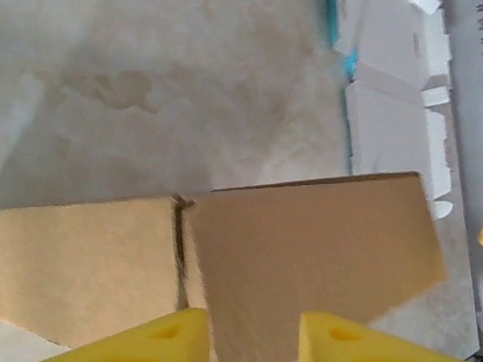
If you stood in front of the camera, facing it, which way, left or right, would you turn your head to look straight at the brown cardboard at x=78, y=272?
right

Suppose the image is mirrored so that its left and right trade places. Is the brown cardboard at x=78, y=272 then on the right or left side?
right

